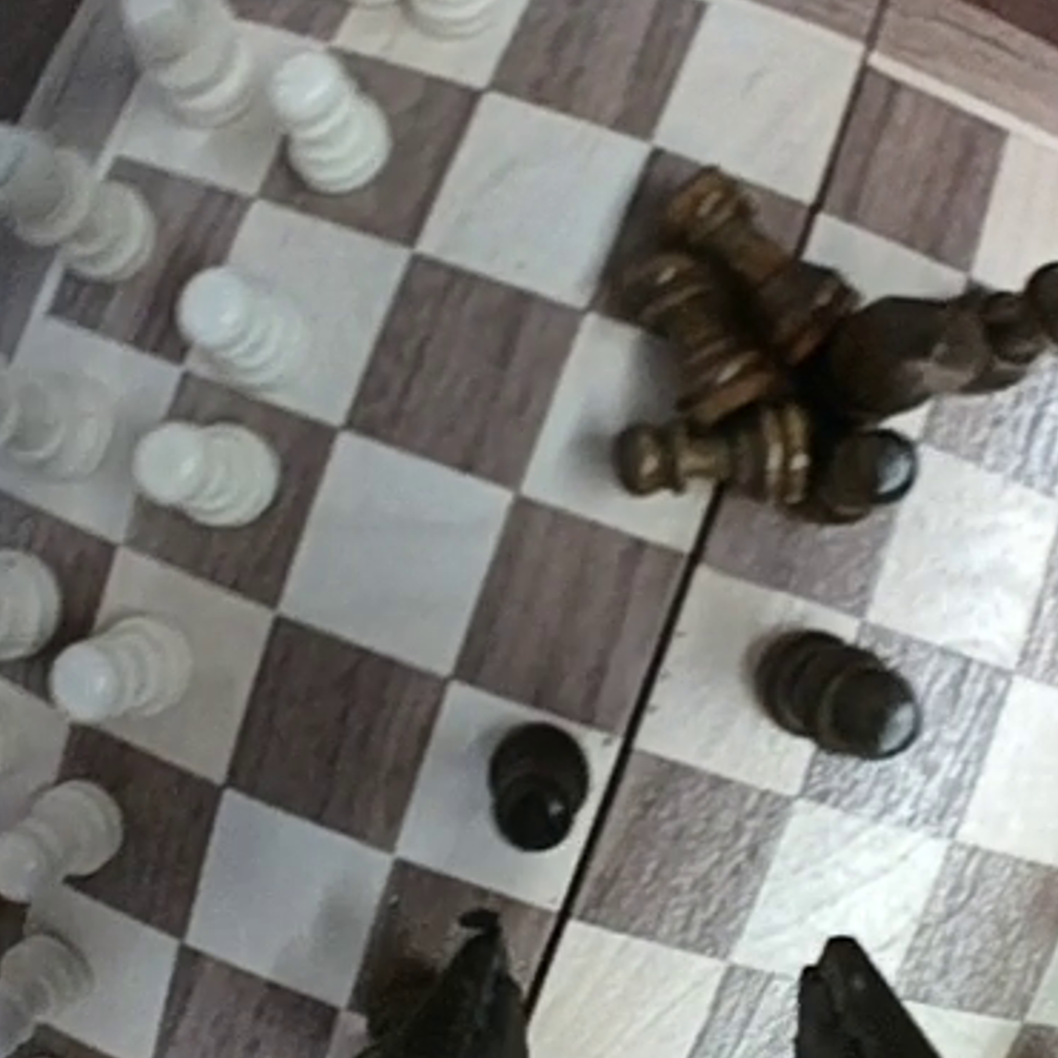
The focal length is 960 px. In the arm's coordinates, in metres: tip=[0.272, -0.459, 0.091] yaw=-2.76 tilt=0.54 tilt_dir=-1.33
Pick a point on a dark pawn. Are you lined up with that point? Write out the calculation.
Dark pawn: at (536, 784)
Going straight down, the gripper lands at: (634, 853)
Gap right in the picture ~ -0.014 m
Gap up in the picture ~ 0.016 m
Picture right, in the arm's axes = (cos(yaw), sin(yaw)) = (cos(-2.76), sin(-2.76)) = (-0.928, -0.372)
Picture up, in the arm's axes = (-sin(yaw), cos(yaw)) = (0.372, -0.928)
Move = gap right * picture right + gap up * picture up = -0.014 * (-0.928, -0.372) + 0.016 * (0.372, -0.928) = (0.019, -0.010) m
New position = tip + move = (0.272, -0.459) + (0.019, -0.010) = (0.291, -0.469) m
Length of the move = sqrt(0.019**2 + (-0.010)**2) = 0.021 m
Lined up (within 0.02 m)? 0.021 >= 0.02, so no
